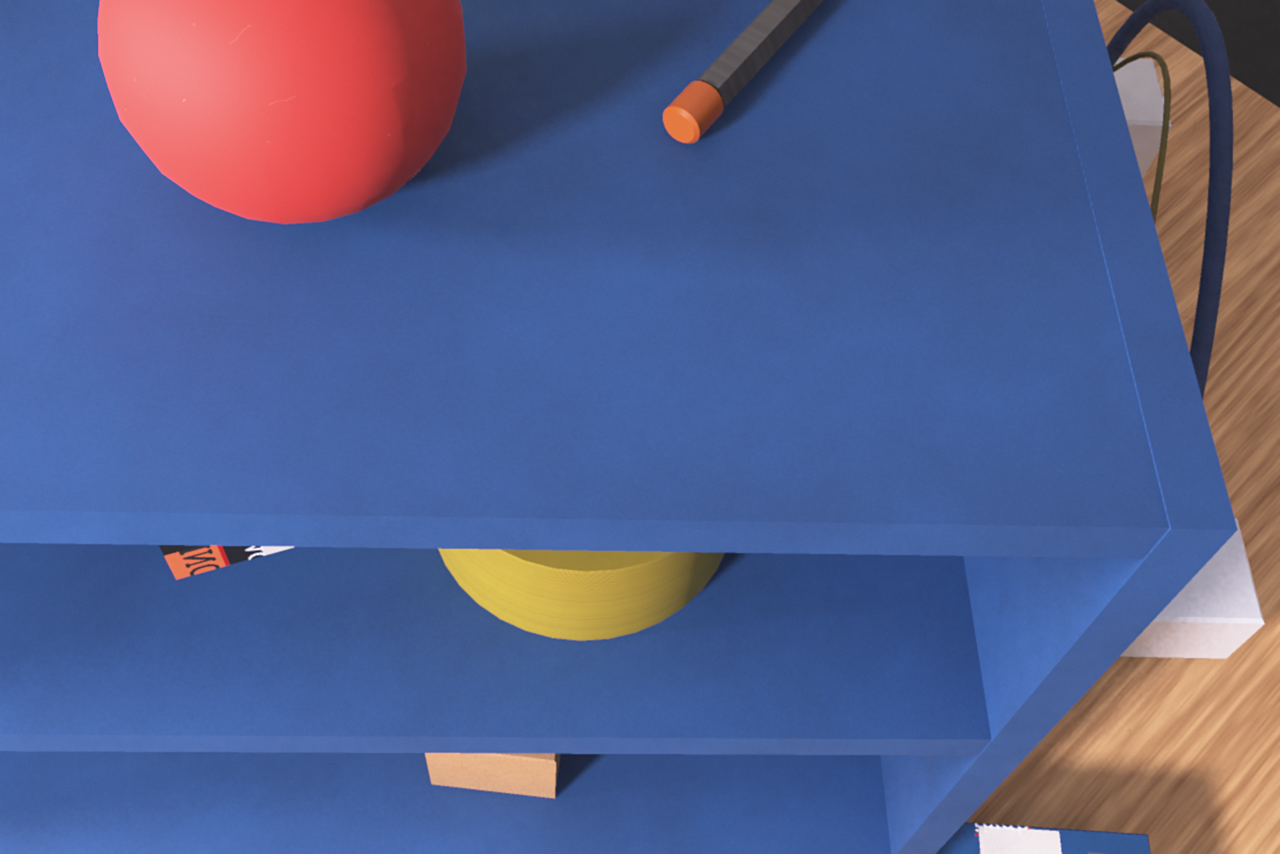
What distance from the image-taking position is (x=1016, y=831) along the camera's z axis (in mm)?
641

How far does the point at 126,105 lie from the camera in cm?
28.3

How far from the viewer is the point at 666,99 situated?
0.35 m

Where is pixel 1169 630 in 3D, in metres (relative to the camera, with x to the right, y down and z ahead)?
(0.271, 0.104, 0.709)

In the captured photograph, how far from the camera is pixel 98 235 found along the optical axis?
1.041 ft

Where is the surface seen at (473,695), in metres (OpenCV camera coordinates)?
(-0.049, 0.079, 0.407)

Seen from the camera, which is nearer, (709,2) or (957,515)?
(957,515)

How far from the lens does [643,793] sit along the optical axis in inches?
20.96

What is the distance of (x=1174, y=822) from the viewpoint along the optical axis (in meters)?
0.69

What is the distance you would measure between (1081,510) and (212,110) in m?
0.20

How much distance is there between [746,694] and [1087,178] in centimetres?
17.6

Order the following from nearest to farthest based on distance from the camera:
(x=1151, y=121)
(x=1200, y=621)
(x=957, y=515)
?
(x=957, y=515) < (x=1200, y=621) < (x=1151, y=121)

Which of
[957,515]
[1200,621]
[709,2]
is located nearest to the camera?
[957,515]

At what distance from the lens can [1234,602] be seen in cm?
70.6

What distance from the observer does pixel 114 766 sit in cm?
52.5

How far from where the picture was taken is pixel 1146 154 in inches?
32.65

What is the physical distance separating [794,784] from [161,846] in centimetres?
23.9

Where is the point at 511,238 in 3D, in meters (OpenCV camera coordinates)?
(-0.030, -0.044, 0.324)

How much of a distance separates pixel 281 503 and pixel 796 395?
0.11m

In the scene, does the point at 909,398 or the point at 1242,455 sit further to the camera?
the point at 1242,455

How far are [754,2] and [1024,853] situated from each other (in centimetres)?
43.2
